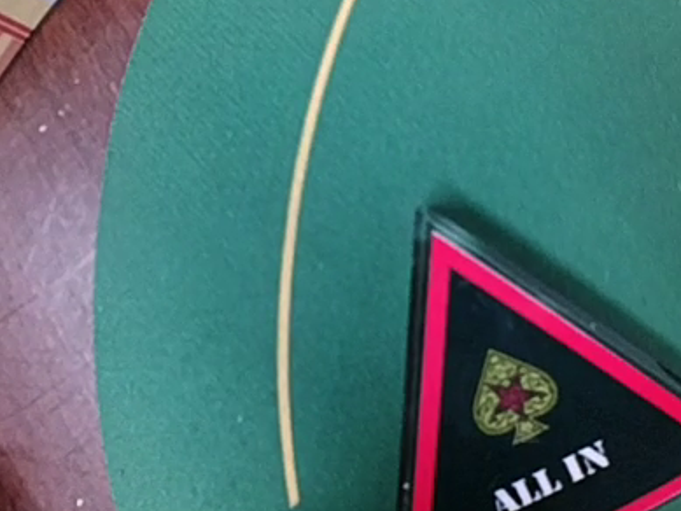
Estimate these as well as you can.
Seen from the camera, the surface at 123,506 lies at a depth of 10.2 cm.
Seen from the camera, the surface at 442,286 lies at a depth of 8.6 cm.
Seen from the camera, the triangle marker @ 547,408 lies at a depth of 8.4 cm.
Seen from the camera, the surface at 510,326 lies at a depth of 8.5 cm.
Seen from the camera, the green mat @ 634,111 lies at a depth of 8.5 cm.
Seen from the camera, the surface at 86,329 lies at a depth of 10.3 cm.
